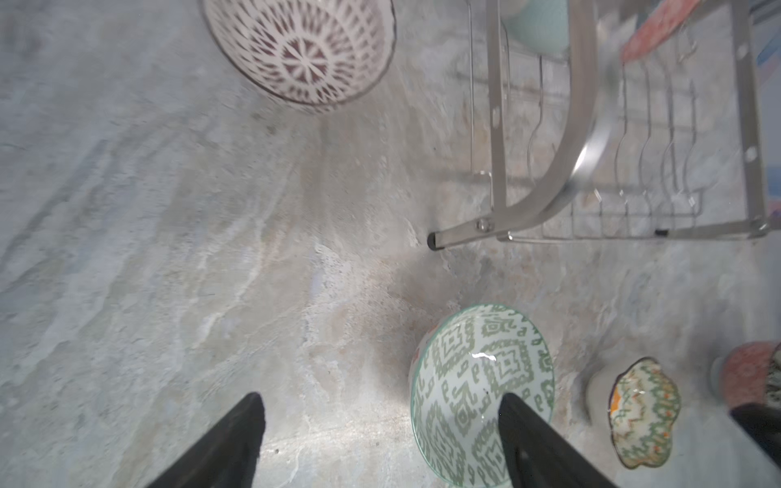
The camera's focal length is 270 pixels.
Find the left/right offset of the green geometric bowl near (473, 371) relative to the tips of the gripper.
right: 8 centimetres
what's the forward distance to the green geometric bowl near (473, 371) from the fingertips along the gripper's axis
around 11 centimetres
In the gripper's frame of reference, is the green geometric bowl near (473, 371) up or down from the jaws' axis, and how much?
down: 11 centimetres
